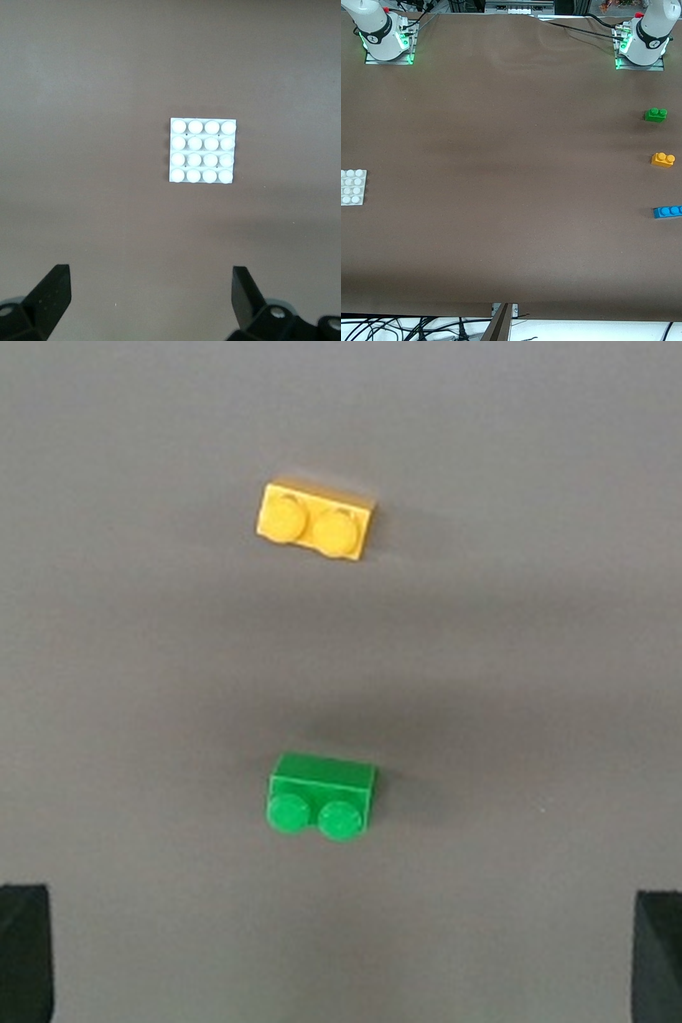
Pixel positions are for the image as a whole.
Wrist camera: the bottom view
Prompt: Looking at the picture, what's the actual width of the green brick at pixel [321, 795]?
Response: 0.045 metres

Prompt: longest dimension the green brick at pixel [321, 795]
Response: 0.065 metres

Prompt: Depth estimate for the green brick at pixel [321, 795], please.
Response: 0.607 metres

